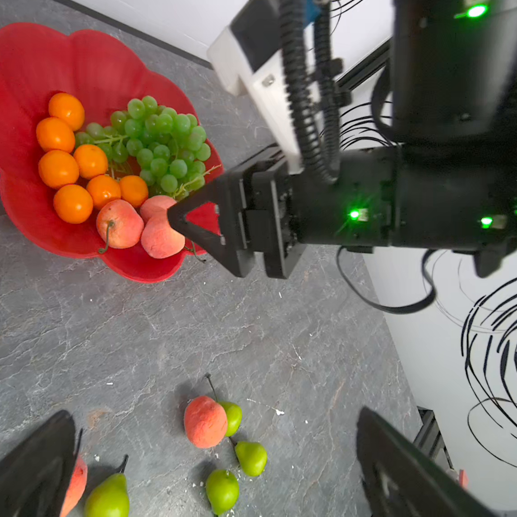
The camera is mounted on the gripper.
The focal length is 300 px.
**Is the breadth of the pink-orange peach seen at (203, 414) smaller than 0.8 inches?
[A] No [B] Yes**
A

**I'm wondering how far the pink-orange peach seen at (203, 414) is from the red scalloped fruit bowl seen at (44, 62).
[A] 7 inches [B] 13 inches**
B

